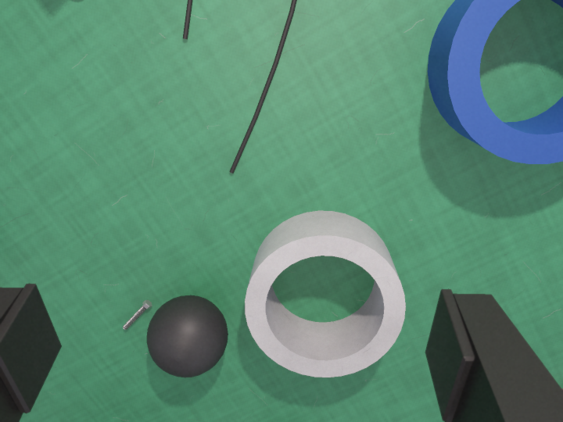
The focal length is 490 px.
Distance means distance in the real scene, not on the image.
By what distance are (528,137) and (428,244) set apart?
105mm

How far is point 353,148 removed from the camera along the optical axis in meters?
0.331

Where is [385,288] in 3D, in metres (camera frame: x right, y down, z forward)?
(0.065, 0.049, 0.309)

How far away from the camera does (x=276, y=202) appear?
1.135 feet

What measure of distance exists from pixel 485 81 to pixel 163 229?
0.239 m

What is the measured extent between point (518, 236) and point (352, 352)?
141mm

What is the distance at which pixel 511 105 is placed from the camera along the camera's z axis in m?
0.317

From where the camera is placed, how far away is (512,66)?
309 millimetres

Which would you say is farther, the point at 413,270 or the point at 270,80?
the point at 413,270

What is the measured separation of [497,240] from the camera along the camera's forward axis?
0.346m

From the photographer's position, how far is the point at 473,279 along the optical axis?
1.169ft

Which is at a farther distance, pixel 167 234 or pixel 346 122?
pixel 167 234

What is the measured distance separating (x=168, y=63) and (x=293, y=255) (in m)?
0.148

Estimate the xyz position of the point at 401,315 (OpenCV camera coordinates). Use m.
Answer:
(0.077, 0.067, 0.315)

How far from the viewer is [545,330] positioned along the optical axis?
1.200ft

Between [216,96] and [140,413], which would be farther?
[140,413]

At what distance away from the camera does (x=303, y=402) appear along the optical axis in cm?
39.8
